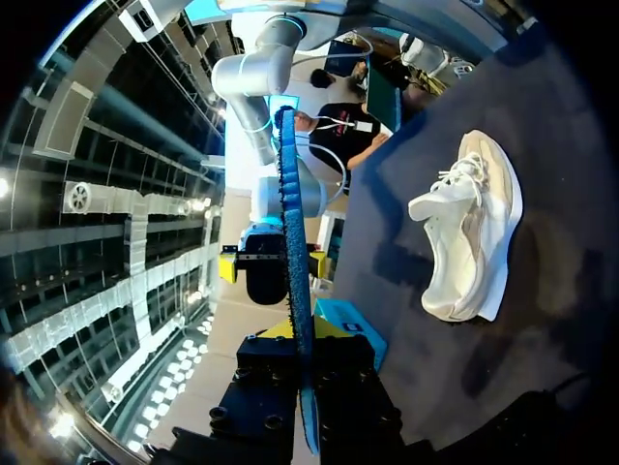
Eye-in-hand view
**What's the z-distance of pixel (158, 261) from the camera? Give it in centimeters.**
466.3

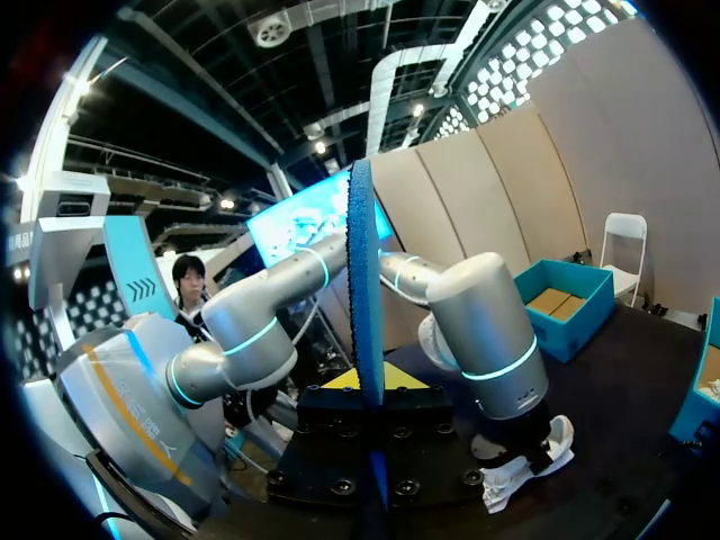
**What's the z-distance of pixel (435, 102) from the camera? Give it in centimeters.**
448.0

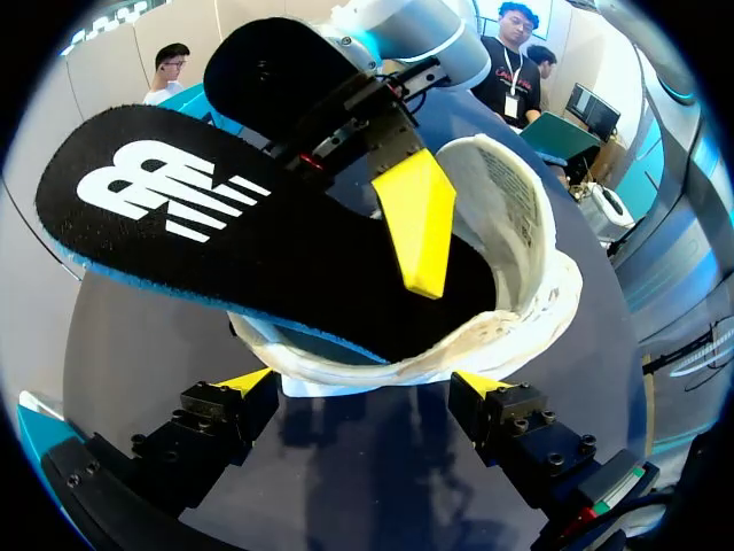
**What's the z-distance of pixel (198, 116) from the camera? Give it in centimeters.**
24.9

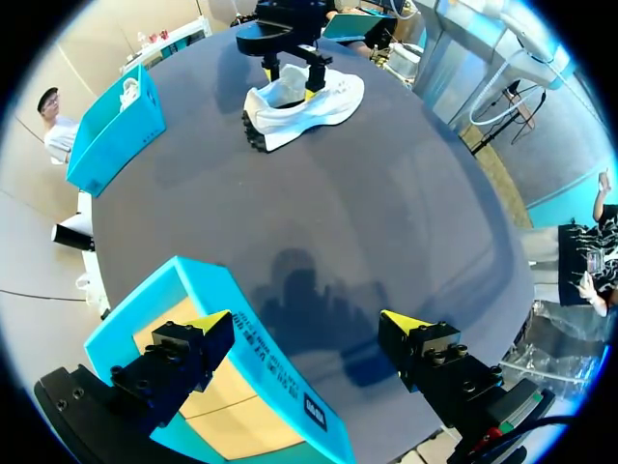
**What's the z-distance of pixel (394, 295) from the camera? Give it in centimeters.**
31.3

